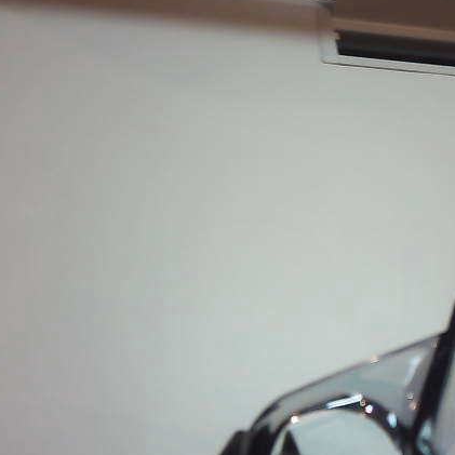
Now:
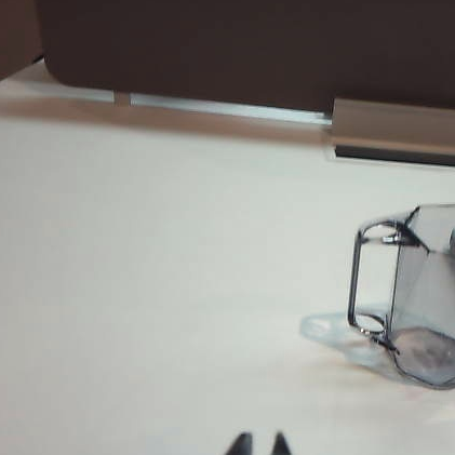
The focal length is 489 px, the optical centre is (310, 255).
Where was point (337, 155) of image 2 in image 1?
[340, 50]
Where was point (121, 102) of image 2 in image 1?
out of view
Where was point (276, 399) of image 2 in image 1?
out of view
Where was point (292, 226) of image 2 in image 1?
[242, 211]
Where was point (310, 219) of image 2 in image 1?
[280, 193]
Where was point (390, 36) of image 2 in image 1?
out of view
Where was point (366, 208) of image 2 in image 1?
[385, 163]
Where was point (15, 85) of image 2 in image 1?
out of view
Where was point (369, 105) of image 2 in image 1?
out of view
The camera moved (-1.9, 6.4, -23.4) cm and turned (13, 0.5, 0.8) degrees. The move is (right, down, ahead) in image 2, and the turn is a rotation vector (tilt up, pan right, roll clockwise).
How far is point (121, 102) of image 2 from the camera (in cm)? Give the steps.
Same point in image 1: out of view, so can't triangulate
Depth: about 73.5 cm
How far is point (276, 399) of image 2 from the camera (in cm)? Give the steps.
Same point in image 1: out of view, so can't triangulate
Depth: about 30.0 cm
